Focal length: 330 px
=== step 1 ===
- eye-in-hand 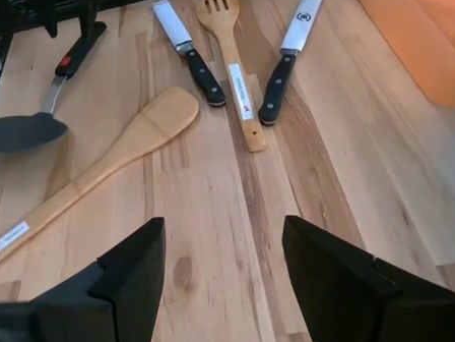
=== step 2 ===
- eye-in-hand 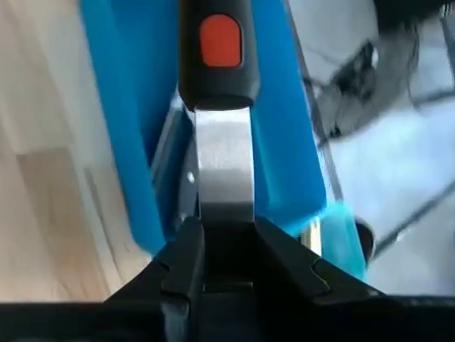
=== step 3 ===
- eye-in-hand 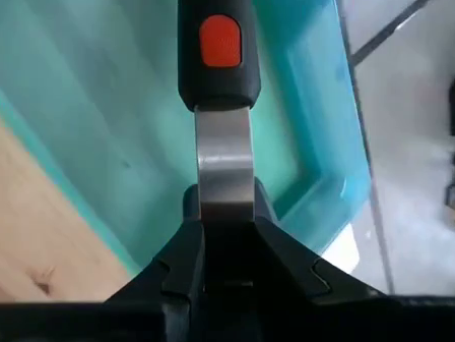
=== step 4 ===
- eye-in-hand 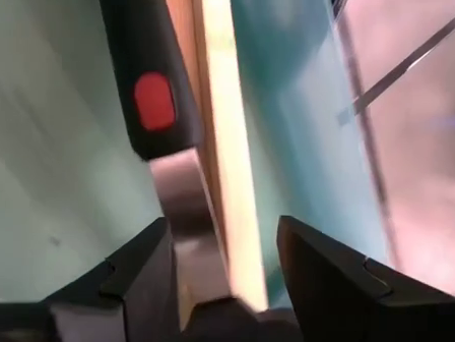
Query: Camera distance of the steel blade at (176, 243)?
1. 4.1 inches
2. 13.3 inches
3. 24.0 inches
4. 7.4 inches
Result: 1
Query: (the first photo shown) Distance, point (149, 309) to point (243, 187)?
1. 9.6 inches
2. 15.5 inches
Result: 1
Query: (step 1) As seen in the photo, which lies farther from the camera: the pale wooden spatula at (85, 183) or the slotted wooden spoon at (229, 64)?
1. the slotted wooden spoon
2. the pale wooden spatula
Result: 1
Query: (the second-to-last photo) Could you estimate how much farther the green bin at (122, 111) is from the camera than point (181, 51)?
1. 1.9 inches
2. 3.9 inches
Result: 2
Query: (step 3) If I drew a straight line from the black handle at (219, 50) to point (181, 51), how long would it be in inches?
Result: 0.5 inches
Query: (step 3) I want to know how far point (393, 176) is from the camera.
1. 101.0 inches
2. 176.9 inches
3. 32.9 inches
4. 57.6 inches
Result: 1
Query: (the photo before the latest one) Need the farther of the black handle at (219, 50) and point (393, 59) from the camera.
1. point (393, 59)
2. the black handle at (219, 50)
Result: 1
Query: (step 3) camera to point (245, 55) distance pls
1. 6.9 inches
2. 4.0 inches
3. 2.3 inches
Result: 2
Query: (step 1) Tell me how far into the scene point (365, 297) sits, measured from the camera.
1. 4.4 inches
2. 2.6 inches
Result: 2
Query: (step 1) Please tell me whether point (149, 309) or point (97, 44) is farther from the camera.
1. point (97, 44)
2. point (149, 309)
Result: 1
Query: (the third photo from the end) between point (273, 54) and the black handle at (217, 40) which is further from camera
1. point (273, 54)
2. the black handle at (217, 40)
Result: 1
